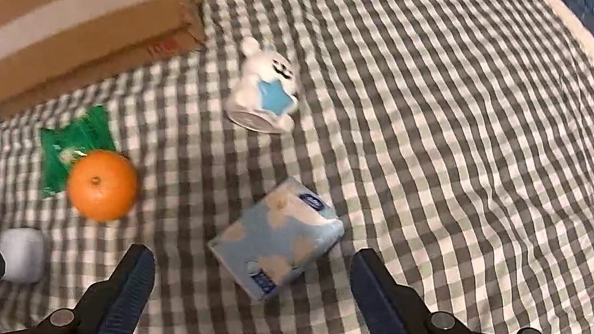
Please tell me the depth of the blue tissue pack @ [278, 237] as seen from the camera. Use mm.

206 mm

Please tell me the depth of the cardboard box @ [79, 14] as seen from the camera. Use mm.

216 mm

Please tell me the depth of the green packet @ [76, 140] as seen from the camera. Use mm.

258 mm

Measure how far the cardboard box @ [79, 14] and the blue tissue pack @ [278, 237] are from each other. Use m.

0.220 m

